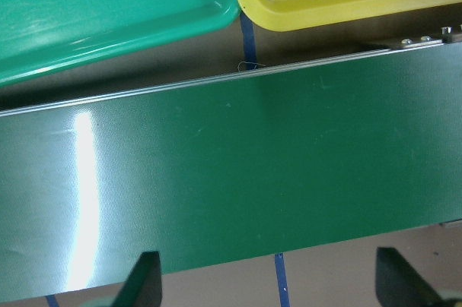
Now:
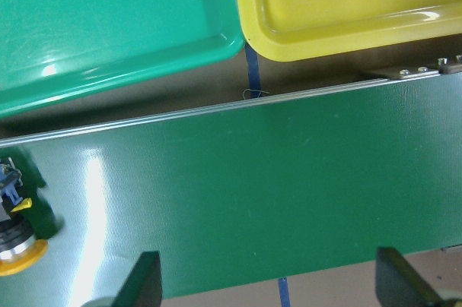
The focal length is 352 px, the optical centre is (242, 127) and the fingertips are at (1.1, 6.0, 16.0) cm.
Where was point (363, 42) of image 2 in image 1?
[364, 11]
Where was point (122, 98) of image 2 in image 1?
[112, 71]
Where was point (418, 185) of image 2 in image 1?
[417, 160]
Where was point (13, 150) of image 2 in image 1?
out of view
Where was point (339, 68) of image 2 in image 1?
[337, 40]
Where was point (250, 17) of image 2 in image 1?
out of view
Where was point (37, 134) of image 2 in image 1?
[23, 107]
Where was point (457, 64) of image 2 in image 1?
out of view
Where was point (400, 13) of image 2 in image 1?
out of view
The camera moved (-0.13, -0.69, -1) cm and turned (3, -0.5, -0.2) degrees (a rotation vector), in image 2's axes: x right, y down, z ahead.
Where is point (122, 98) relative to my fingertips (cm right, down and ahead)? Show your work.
Match in image 1: (112, 71)
Lens distortion: small
Corrected for the turn = (112, 71) rotated by (-3, 0.5, 0.2) degrees = (117, 89)
Disparity in y = 89 - 98 = -9 px, too small to triangulate
Depth by eye ≈ 31.9 cm
Right of the camera = (x - centre x) · depth / focal length = (122 - 242) · 31.9 / 352 = -10.9 cm
Down from the camera = (y - centre y) · depth / focal length = (98 - 127) · 31.9 / 352 = -2.6 cm
From the fingertips = (right, down, depth) - fingertips = (-10.9, -2.6, 31.9) - (1.1, 6.0, 16.0) = (-12.0, -8.6, 15.9) cm
Between the fingers? no
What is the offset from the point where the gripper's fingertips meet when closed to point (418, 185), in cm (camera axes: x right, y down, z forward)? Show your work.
Match in image 1: (417, 160)
Lens distortion: small
Corrected for the turn = (417, 160) rotated by (-3, 0.5, 0.2) degrees = (422, 180)
Disparity in y = 180 - 185 = -5 px, too small to triangulate
Depth by eye ≈ 28.5 cm
Right of the camera = (x - centre x) · depth / focal length = (418 - 242) · 28.5 / 352 = 14.2 cm
Down from the camera = (y - centre y) · depth / focal length = (185 - 127) · 28.5 / 352 = 4.7 cm
From the fingertips = (right, down, depth) - fingertips = (14.2, 4.7, 28.5) - (1.1, 6.0, 16.0) = (13.1, -1.3, 12.5) cm
Between the fingers? no
